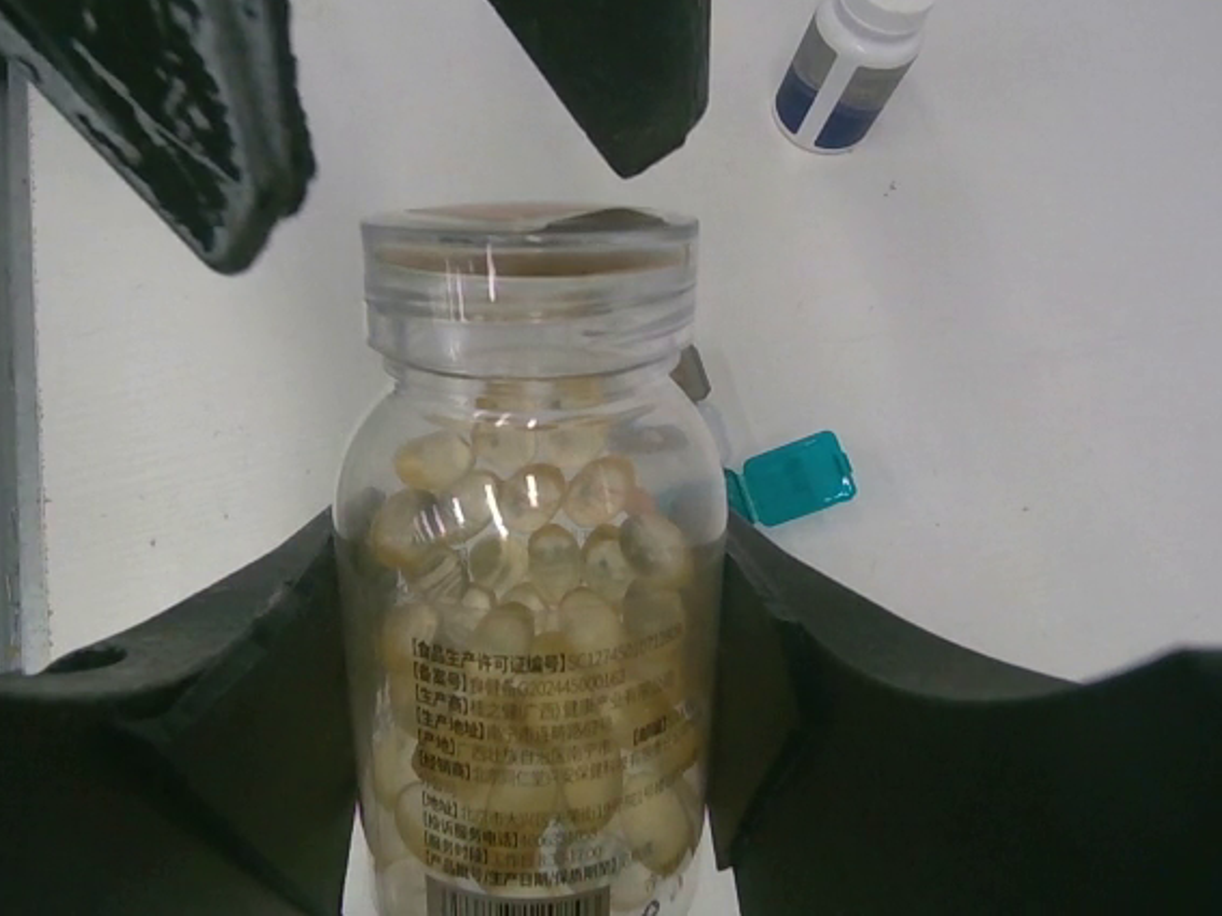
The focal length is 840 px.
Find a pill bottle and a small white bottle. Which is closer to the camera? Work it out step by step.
Pill bottle: pixel (531, 505), depth ≈ 8.7 cm
Small white bottle: pixel (856, 52), depth ≈ 37.0 cm
Depths: 8.7 < 37.0
Answer: pill bottle
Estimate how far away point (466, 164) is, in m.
0.41
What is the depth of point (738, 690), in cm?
10.4
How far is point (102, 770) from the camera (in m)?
0.05
